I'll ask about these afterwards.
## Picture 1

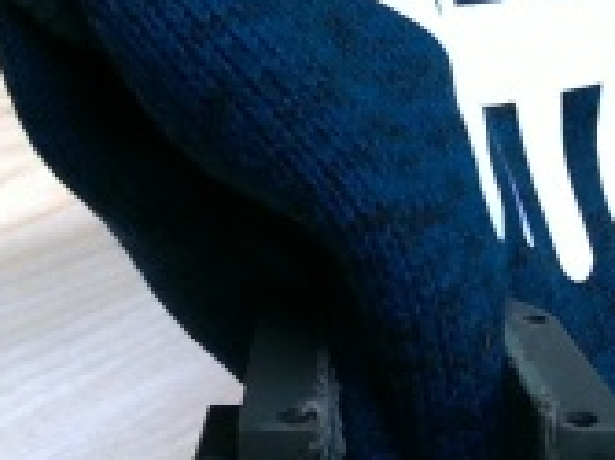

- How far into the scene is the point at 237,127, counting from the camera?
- 3.2in
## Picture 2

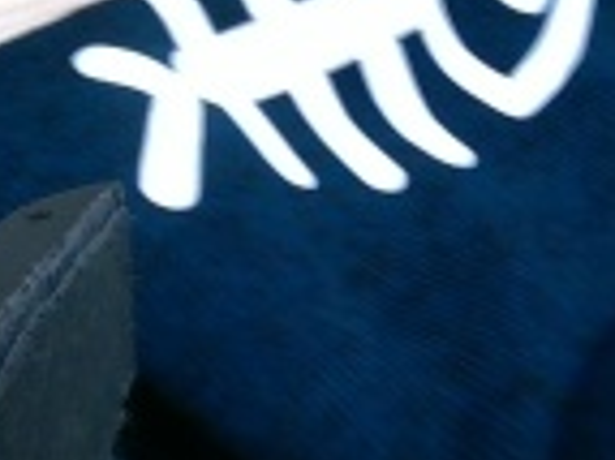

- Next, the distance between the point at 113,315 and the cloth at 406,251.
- 3.4in
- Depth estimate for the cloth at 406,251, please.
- 6.9in
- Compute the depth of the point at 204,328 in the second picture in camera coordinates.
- 5.8in
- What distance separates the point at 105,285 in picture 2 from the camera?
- 3.7in
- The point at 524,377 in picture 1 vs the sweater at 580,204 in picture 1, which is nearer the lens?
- the point at 524,377 in picture 1
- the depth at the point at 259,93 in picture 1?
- 3.1in
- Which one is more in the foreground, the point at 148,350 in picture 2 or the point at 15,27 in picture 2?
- the point at 148,350 in picture 2
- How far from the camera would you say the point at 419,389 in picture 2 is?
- 5.8in
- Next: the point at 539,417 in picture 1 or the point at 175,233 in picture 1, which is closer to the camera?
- the point at 539,417 in picture 1
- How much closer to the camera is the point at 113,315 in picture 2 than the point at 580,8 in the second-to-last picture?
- 1.3in
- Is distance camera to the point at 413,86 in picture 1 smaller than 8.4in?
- yes
